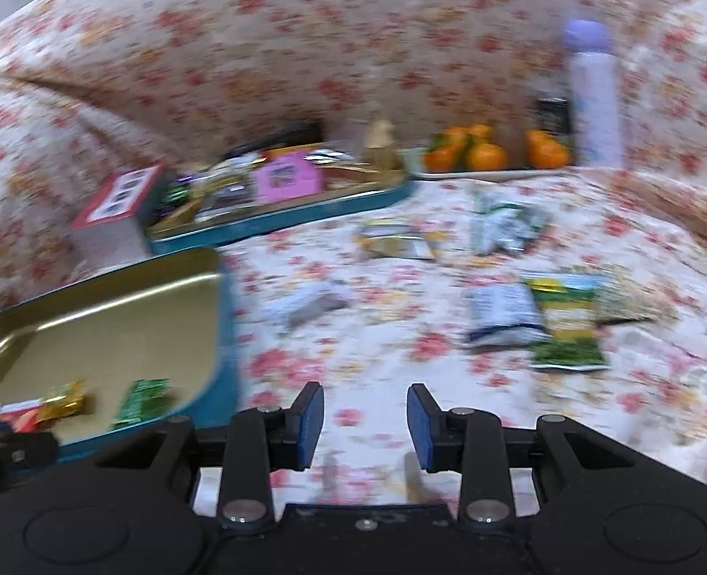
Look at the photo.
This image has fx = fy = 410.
So is the surface at (414, 45) further from the camera than 720 mm, would you say?
Nope.
Give me the depth of the surface at (163, 441). Use a full sentence.
The estimated depth of the surface at (163, 441) from the camera is 78 mm.
Could you work out the distance between the surface at (558, 264) and the surface at (414, 45)? Use a full sentence.
A string stretched from the surface at (558, 264) to the surface at (414, 45) would measure 334 mm.
Guess how far the surface at (122, 311) is from the lens. Use a full sentence.
From where the picture was taken, the surface at (122, 311) is about 358 mm away.
Give me the range from the camera to the surface at (558, 264). Use a full sentence.
The distance from the camera to the surface at (558, 264) is 299 mm.
Which is more close to camera, the surface at (317, 271) or the surface at (172, 348)? Use a full sentence.
The nearer to the camera, of the surface at (317, 271) and the surface at (172, 348), is the surface at (172, 348).
